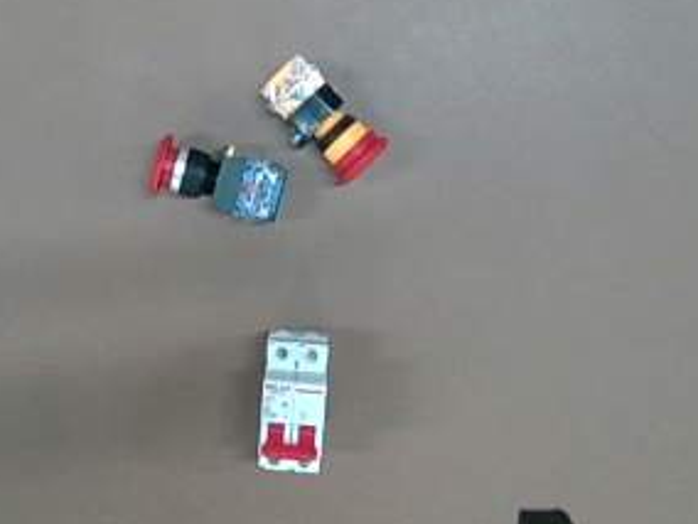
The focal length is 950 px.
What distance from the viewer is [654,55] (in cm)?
57.7

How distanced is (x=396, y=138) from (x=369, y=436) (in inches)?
7.37

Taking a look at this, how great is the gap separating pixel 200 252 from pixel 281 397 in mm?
110

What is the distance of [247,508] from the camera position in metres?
0.61

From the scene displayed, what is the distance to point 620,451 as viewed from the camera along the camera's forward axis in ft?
2.02

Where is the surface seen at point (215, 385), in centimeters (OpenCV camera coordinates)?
(-8.5, 7.6, 60.2)

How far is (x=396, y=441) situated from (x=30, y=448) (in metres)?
0.23

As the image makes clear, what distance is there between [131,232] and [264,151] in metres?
0.10

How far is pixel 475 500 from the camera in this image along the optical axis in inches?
24.36

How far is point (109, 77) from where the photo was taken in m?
0.57

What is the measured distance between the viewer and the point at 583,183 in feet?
1.93

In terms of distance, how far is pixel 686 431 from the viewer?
615mm

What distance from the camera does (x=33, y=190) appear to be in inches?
22.78

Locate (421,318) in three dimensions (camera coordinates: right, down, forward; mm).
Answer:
(44, 34, 599)

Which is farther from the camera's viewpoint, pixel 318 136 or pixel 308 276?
pixel 308 276

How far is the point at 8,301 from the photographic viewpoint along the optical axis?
58.9 centimetres

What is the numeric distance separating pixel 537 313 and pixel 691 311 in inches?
3.77

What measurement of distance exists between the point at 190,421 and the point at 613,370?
266 mm

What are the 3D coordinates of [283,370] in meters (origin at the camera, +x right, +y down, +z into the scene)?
(-0.038, 0.061, 0.554)

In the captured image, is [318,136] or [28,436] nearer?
[318,136]

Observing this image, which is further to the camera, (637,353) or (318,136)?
(637,353)
